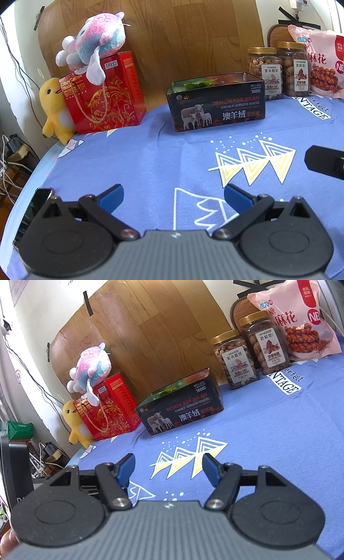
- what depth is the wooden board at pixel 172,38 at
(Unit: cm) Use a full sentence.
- The depth of the wooden board at pixel 172,38 is 38.4 centimetres.
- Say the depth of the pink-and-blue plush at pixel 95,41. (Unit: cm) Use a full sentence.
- The pink-and-blue plush at pixel 95,41 sits 26.3 centimetres from the camera.
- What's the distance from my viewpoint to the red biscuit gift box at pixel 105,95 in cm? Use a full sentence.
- By my estimate, the red biscuit gift box at pixel 105,95 is 36.0 centimetres from the camera.
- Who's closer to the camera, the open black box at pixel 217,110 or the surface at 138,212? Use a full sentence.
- Out of the open black box at pixel 217,110 and the surface at 138,212, closest to the camera is the surface at 138,212.
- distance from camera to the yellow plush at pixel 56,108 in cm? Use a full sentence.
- The yellow plush at pixel 56,108 appears at a camera distance of 36.7 centimetres.
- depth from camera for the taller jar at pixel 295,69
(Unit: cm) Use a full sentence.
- The distance from the camera to the taller jar at pixel 295,69 comes out to 30.9 centimetres.
